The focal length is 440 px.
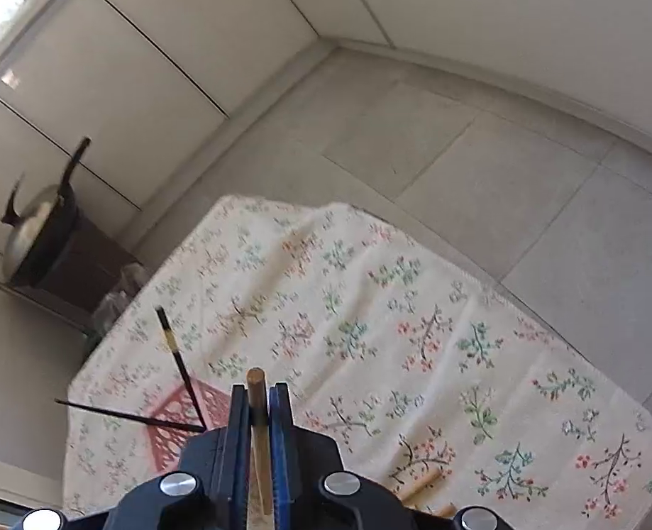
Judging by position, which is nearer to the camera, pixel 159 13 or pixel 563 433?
pixel 563 433

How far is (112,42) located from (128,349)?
903 millimetres

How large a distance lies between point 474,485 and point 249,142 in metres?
1.233

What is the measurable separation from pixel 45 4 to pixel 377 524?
131.0cm

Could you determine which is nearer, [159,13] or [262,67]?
[159,13]

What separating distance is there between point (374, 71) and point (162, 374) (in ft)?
3.359

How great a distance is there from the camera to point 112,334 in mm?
651

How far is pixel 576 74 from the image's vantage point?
58.6cm

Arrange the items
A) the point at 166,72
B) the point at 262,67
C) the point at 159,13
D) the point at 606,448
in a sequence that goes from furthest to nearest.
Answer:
1. the point at 262,67
2. the point at 166,72
3. the point at 159,13
4. the point at 606,448

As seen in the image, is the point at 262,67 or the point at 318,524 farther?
the point at 262,67

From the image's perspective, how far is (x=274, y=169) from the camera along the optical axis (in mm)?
1176

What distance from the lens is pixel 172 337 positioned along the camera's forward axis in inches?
22.04

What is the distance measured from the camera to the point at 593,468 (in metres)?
0.246

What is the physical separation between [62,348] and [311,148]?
35.44 inches

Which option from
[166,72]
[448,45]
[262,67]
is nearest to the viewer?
[448,45]

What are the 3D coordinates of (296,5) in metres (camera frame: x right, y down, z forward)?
(-0.063, -0.822, 1.208)

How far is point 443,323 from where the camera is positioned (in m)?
0.379

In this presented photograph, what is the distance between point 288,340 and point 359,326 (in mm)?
85

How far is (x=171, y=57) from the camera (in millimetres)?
1110

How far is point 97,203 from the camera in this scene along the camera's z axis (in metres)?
1.218

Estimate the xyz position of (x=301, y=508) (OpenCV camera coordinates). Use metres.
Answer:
(-0.003, 0.043, 0.069)

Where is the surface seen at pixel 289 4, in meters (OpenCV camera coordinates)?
(-0.084, -0.817, 1.195)

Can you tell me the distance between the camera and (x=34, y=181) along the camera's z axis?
3.503ft
